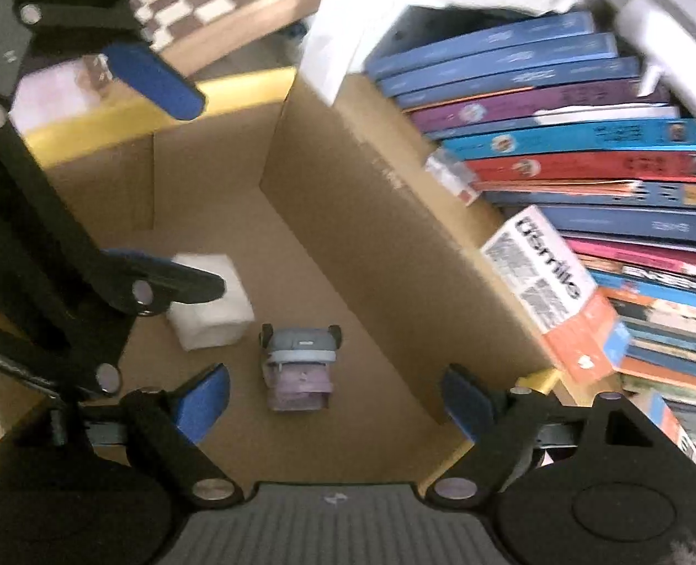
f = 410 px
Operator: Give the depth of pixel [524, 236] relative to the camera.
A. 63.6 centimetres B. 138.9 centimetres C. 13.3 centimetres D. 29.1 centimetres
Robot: D.
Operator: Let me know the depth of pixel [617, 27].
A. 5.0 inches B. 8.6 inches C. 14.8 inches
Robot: B.
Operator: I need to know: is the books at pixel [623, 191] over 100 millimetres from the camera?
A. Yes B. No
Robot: A.
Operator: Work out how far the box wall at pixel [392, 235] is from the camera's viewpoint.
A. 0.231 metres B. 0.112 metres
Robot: A.
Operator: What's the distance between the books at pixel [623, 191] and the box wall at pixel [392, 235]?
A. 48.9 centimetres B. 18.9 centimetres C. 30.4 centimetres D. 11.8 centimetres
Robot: B.
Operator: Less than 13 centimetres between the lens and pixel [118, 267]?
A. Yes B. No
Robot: A.
